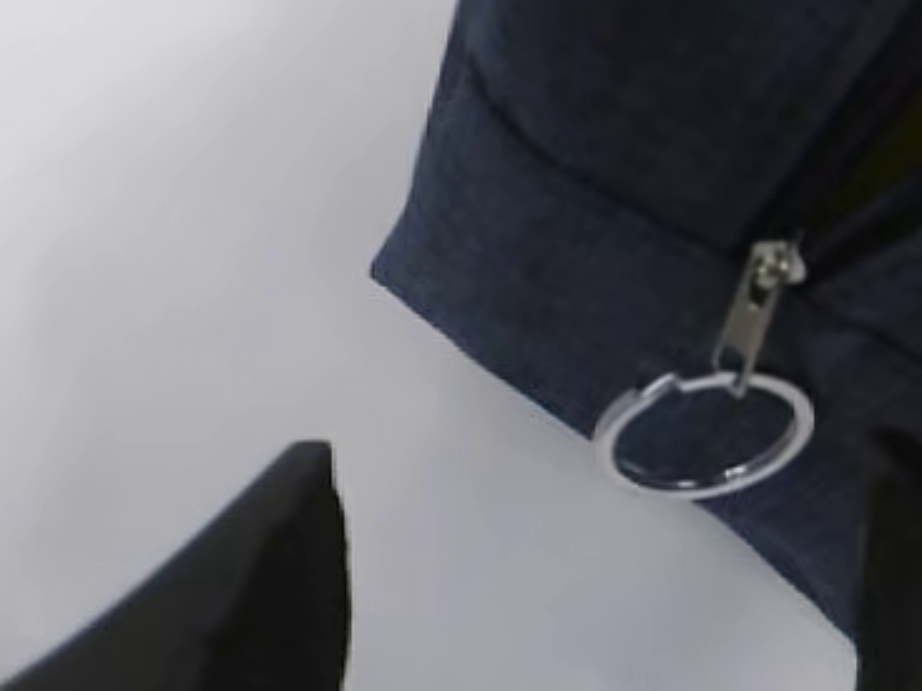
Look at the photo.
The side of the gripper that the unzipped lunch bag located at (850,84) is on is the right.
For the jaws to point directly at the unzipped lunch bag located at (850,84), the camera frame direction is up.
